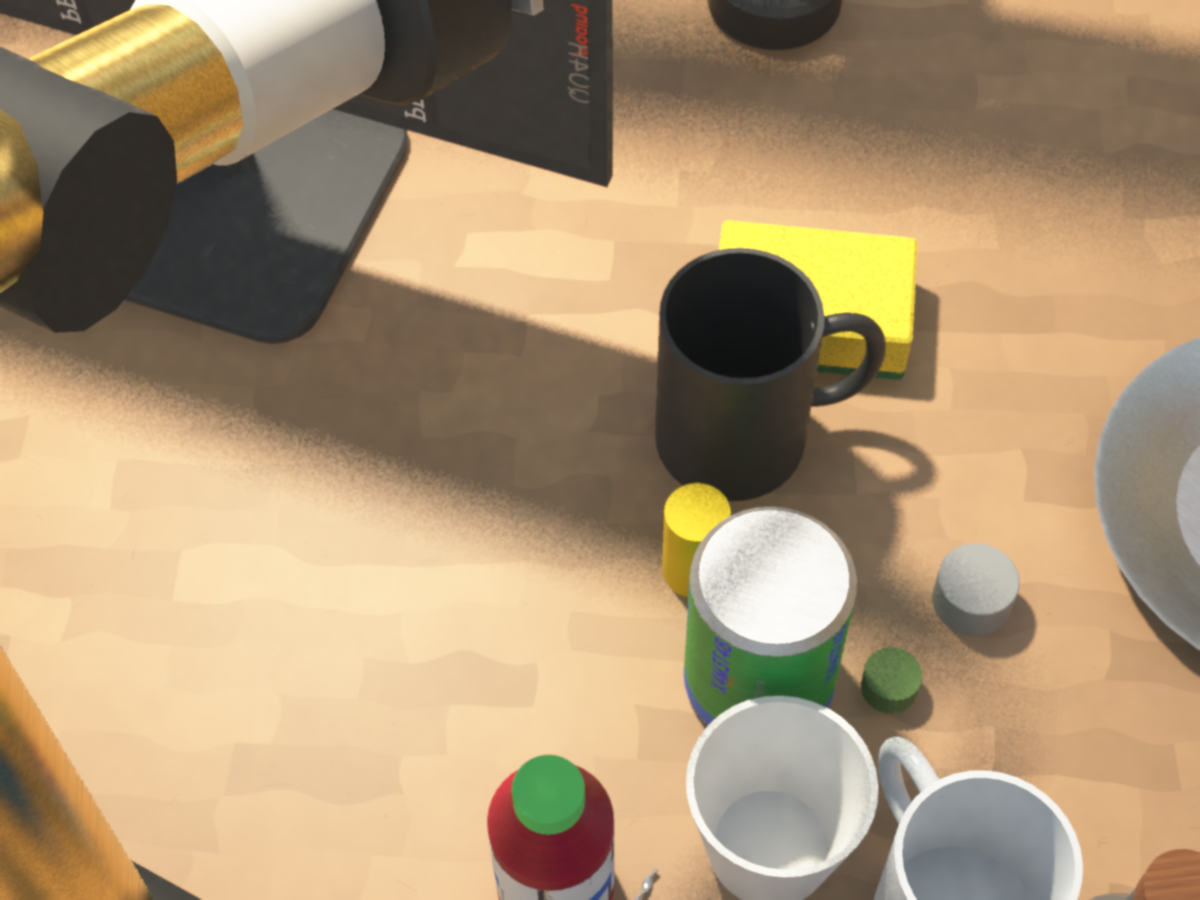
Can you estimate how far the cap at 891,680 is from the cylinder at 688,530? I need it in meters. 0.122
How far off is the cup at 780,796 from the spot at 473,109? I need it in meters. 0.362
Depth comparison between the mug at 746,338 and the spot at 55,70: which is farther? mug at 746,338
